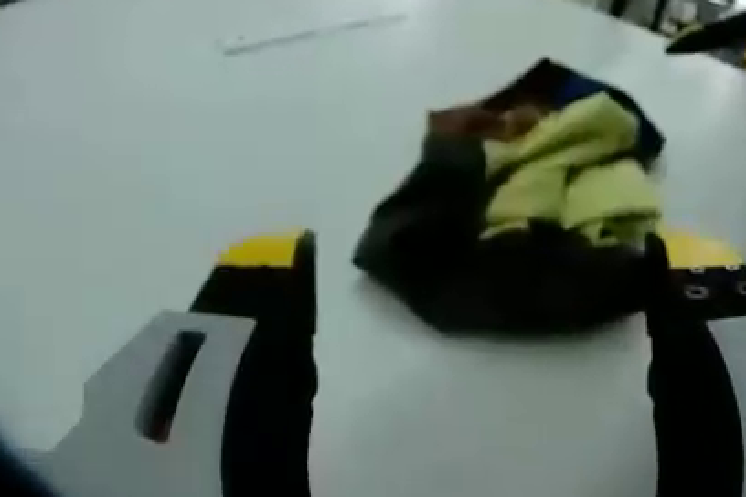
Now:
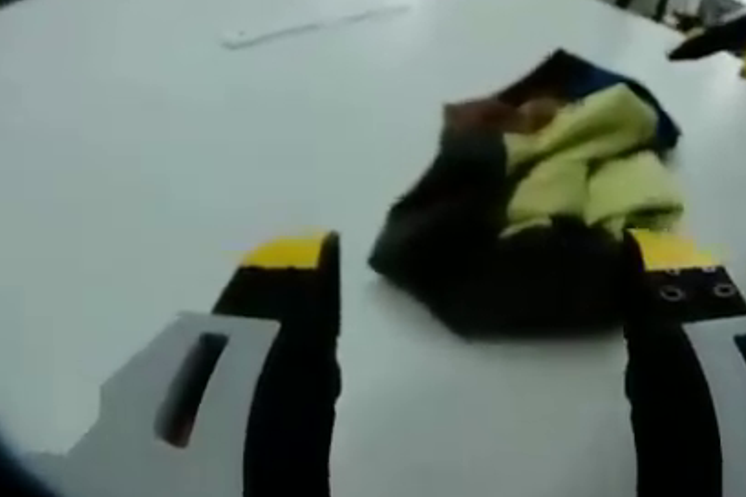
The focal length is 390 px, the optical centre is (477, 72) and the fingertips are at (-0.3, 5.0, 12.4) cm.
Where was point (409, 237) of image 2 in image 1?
[392, 238]
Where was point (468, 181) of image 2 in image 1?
[448, 186]
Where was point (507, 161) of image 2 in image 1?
[486, 167]
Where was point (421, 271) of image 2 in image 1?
[404, 271]
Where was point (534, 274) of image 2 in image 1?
[512, 276]
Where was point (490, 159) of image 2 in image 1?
[470, 165]
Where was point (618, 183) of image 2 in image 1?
[597, 189]
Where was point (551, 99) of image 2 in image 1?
[533, 107]
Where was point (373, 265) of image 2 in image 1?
[358, 265]
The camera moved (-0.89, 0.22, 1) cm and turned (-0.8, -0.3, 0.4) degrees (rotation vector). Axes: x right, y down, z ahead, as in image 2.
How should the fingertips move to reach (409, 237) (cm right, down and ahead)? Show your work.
Match in image 1: (392, 238)
Lens distortion: too large to triangulate
Estimated depth ≈ 17.5 cm
Right of the camera ≈ -3.3 cm
Down from the camera ≈ 8.0 cm
From the fingertips = (right, down, depth) − fingertips = (-3.3, 8.0, 17.5) − (-0.3, 5.0, 12.4) = (-3.0, 3.0, 5.1) cm
Between the fingers? no
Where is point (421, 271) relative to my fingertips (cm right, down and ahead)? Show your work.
Match in image 1: (404, 271)
Lens distortion: too large to triangulate
Estimated depth ≈ 17.3 cm
Right of the camera ≈ -2.7 cm
Down from the camera ≈ 9.8 cm
From the fingertips = (right, down, depth) − fingertips = (-2.7, 9.8, 17.3) − (-0.3, 5.0, 12.4) = (-2.4, 4.8, 4.9) cm
Between the fingers? no
